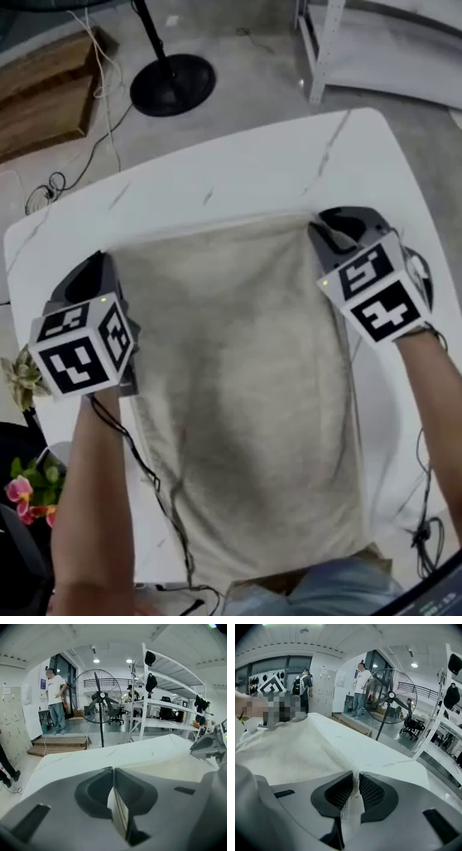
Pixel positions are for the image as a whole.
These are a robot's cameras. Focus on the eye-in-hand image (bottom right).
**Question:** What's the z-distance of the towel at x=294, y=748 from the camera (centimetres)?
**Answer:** 15.7

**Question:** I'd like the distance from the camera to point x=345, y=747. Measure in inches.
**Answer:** 7.3

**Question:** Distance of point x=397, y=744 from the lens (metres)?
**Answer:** 1.211

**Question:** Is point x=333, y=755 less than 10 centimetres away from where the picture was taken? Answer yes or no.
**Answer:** no

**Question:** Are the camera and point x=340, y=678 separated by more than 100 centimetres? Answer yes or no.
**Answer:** yes

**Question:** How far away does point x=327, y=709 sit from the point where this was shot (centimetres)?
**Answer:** 250.1

